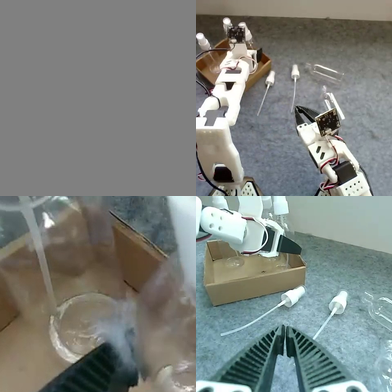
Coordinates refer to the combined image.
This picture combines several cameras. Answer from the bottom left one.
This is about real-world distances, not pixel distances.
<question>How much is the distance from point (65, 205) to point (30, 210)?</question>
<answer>around 0.9 centimetres</answer>
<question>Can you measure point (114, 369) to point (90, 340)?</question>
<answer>around 6.3 centimetres</answer>
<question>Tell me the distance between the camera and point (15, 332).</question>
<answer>around 18.5 centimetres</answer>
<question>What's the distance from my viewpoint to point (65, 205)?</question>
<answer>around 10.2 centimetres</answer>
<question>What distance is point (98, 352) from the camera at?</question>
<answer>around 11.5 centimetres</answer>
